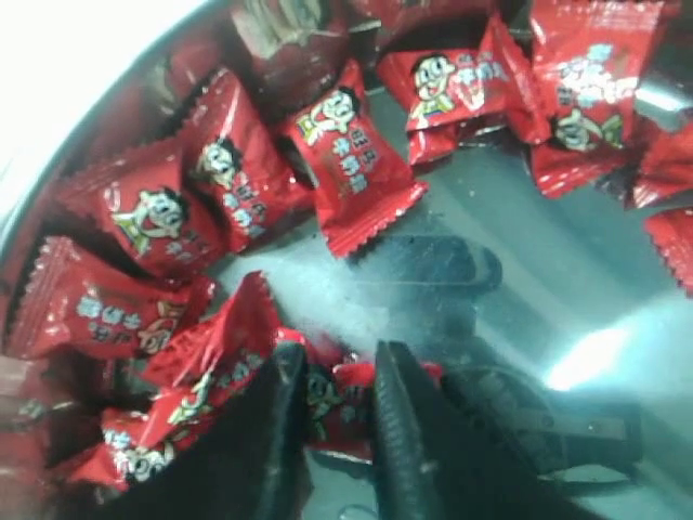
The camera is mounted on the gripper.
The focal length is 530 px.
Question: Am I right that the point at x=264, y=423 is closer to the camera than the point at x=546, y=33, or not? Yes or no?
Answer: yes

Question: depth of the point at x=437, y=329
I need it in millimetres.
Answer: 127 mm

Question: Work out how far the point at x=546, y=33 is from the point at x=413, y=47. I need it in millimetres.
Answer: 29 mm

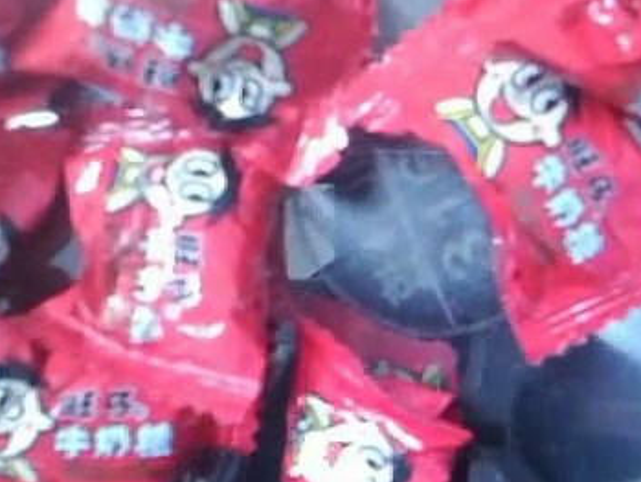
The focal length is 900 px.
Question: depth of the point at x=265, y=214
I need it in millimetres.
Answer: 113 mm

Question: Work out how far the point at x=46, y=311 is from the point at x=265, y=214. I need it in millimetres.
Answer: 29 mm

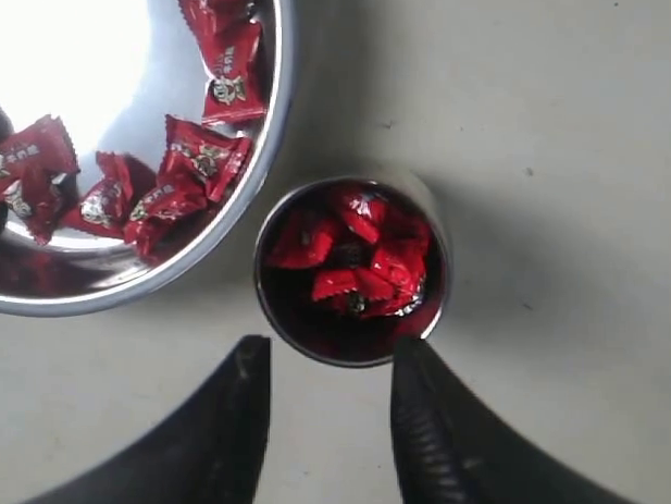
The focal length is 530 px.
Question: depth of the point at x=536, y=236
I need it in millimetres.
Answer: 239 mm

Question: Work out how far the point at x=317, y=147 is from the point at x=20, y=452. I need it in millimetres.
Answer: 238 mm

